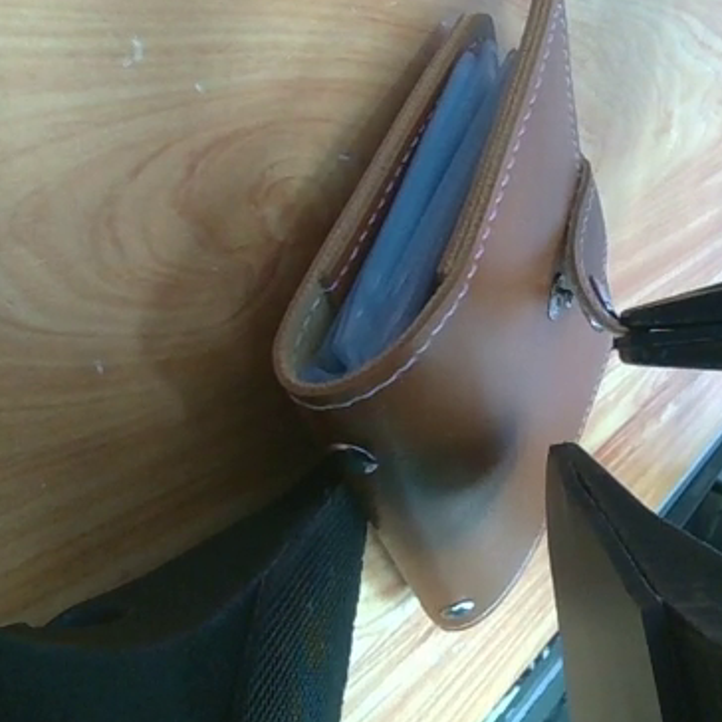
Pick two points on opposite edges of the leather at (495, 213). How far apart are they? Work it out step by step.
True size ≈ 8.5 cm
Endpoints: (373, 525), (568, 28)
Size in the image = sqrt((568 - 373)^2 + (525 - 28)^2) = 534 px
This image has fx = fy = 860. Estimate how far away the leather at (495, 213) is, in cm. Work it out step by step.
Depth = focal length * true size / size in the image = 860 * 8.5 / 534 = 13.7 cm
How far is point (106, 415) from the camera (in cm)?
10.1
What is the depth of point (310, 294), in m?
0.108
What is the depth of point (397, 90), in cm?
13.2
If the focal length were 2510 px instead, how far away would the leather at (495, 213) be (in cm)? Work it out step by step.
Depth = focal length * true size / size in the image = 2510 * 8.5 / 534 = 40.0 cm
